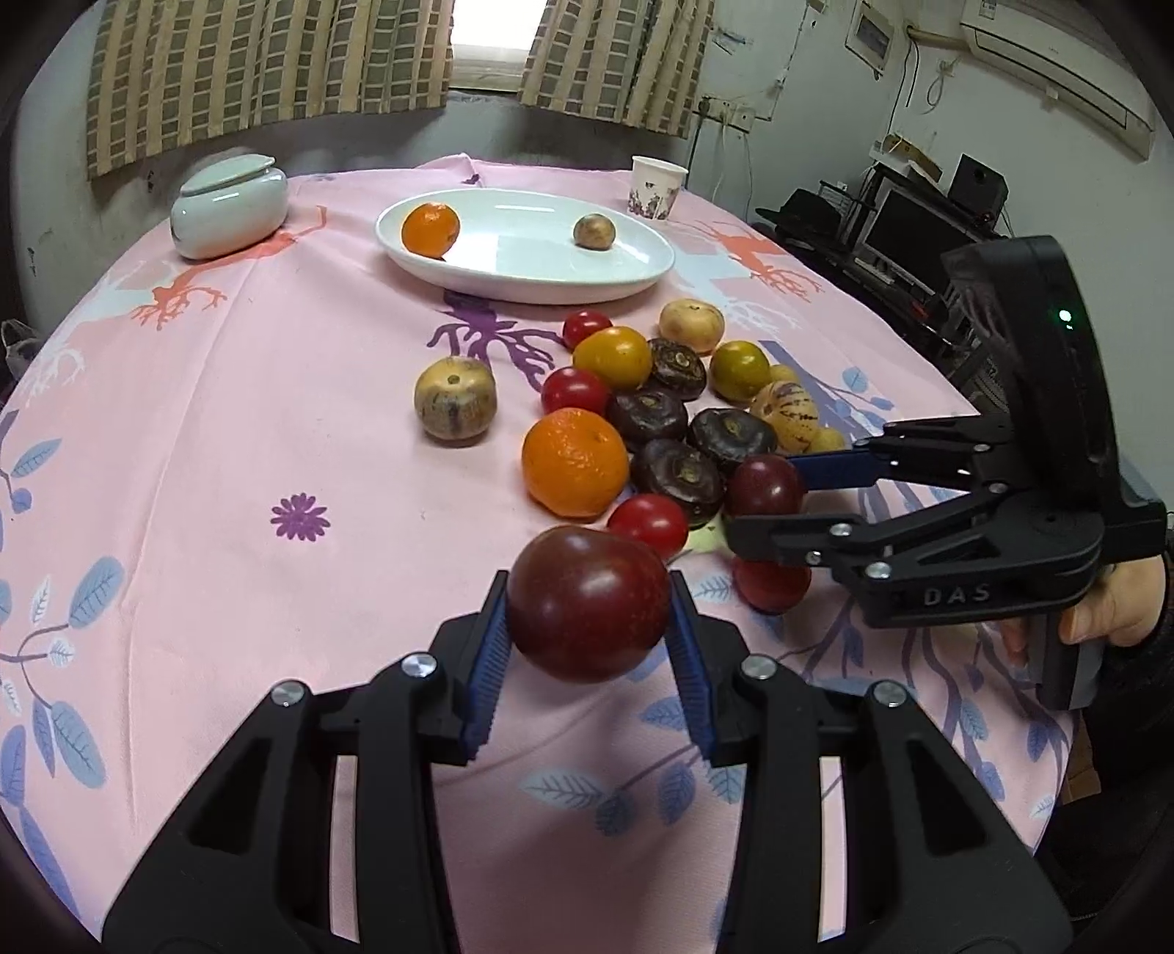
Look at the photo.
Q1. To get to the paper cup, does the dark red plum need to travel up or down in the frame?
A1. up

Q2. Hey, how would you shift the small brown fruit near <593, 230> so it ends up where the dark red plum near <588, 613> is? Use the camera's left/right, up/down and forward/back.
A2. left by 0.005 m, down by 0.248 m and back by 0.286 m

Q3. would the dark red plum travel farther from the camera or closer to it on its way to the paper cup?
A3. farther

